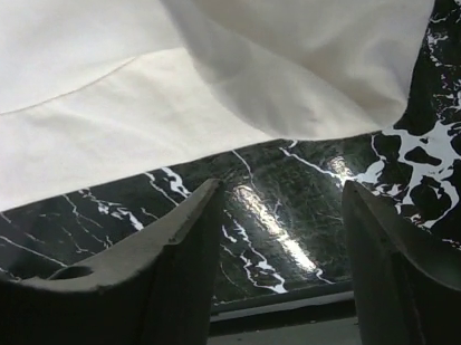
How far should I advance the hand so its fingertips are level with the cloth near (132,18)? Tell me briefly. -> Around 6.6 centimeters forward.
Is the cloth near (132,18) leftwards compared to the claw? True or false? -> true
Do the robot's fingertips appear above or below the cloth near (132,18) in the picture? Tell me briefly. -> The robot's fingertips appear below the cloth near (132,18) in the picture.
